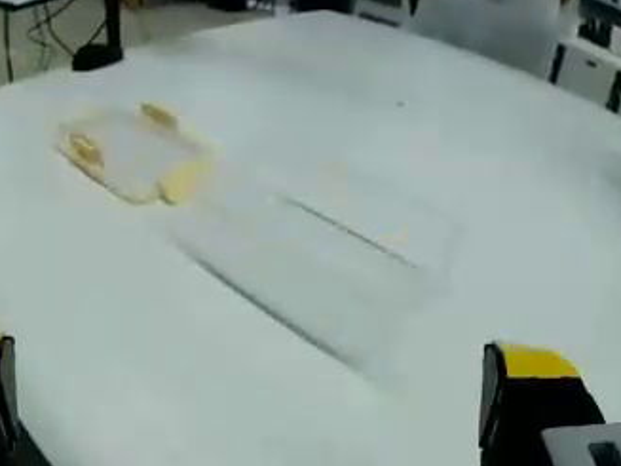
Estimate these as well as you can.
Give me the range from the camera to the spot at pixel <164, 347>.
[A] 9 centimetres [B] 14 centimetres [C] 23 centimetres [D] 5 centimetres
C
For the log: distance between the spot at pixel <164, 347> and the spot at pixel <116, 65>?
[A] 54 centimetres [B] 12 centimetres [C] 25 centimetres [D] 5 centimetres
A
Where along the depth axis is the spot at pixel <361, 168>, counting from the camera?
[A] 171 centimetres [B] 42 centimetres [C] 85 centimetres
B
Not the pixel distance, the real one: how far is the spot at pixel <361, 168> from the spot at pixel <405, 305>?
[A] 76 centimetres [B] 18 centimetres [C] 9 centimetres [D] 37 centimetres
B
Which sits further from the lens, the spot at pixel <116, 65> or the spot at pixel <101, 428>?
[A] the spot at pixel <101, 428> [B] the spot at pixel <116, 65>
B
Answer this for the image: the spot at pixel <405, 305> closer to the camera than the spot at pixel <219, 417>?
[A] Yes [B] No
B
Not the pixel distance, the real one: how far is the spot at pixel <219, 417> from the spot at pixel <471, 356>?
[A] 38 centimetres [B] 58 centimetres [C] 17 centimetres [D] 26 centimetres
C
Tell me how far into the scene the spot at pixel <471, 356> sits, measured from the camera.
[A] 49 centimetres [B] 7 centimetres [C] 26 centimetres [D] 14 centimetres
C
